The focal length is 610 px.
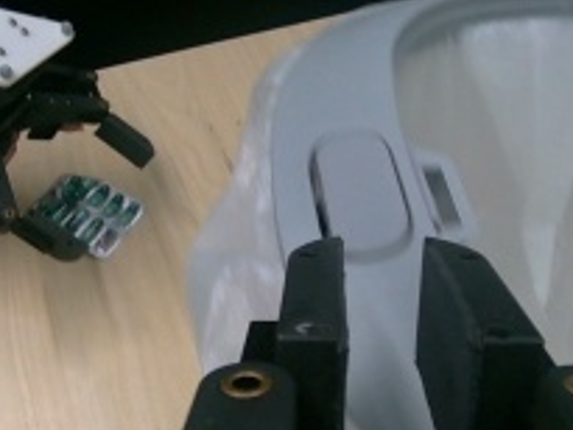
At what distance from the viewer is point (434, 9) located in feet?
0.679

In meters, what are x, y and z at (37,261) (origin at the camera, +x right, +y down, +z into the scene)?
(-0.178, 0.034, 0.444)

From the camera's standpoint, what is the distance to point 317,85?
181 millimetres

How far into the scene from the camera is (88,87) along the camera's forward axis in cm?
42.4

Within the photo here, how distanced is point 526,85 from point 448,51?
1.43 inches

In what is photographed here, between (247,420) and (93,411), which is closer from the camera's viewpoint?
(247,420)

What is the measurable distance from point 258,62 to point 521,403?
0.547m

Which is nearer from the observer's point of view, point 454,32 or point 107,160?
point 454,32

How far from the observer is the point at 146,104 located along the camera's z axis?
55.2 cm

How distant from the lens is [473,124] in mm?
233

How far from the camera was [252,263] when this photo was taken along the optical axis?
0.154 metres

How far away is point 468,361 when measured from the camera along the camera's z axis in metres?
0.074

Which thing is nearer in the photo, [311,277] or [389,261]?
[311,277]

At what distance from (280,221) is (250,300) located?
0.067 ft

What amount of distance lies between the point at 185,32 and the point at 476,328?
123.0 centimetres

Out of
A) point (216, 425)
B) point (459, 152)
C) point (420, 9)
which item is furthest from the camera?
point (459, 152)

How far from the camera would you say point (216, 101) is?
0.555m

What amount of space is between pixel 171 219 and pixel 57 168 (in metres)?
0.112

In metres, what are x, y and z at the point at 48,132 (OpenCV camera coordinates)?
(-0.164, -0.057, 0.433)

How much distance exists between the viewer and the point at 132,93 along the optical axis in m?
0.563

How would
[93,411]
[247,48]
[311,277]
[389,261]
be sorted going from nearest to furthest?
[311,277] < [389,261] < [93,411] < [247,48]

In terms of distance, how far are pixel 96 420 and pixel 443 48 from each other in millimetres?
294

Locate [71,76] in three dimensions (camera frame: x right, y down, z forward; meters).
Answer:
(-0.141, -0.091, 0.413)
